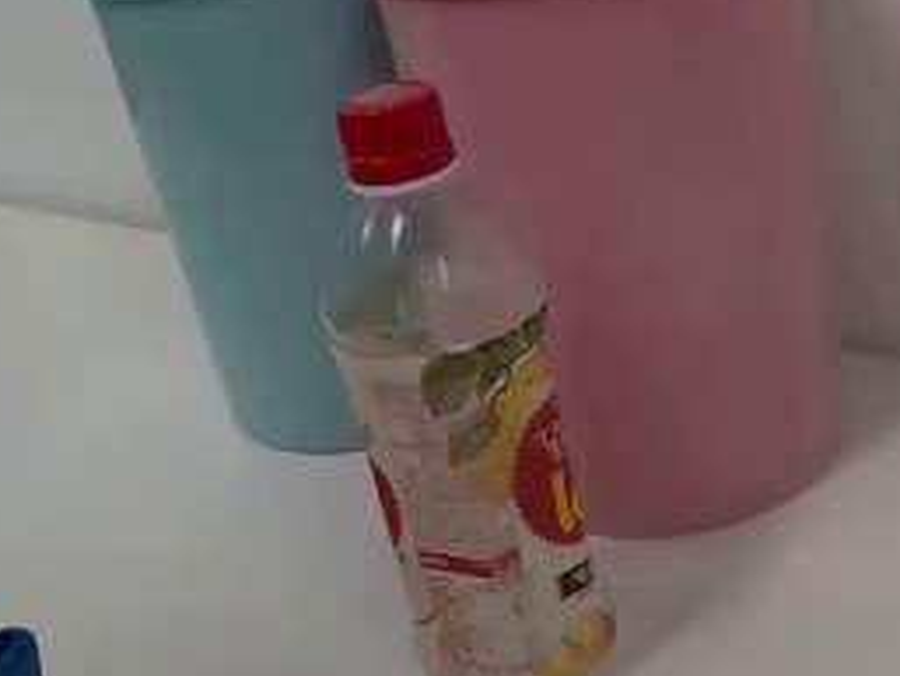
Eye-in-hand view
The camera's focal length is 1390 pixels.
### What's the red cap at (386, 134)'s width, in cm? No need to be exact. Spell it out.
three centimetres

